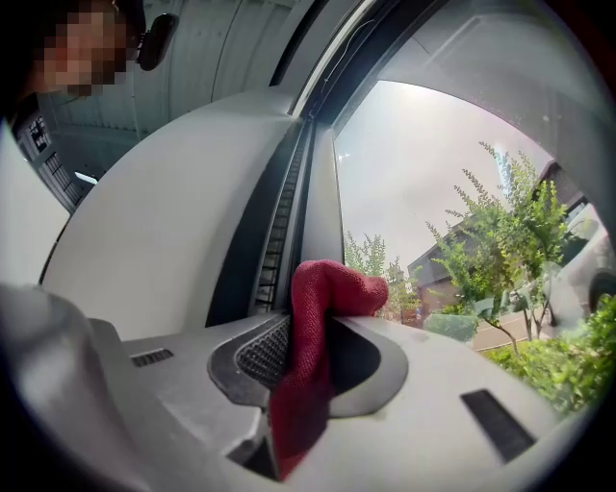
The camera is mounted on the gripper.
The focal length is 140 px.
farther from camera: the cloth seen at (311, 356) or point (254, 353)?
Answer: The cloth seen at (311, 356)
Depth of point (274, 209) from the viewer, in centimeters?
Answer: 14.9 cm
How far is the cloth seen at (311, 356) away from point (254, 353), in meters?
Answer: 0.045 m
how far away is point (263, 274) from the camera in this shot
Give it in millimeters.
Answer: 115 mm
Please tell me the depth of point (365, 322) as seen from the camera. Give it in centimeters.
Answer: 8.5 cm
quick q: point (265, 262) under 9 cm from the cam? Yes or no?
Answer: No
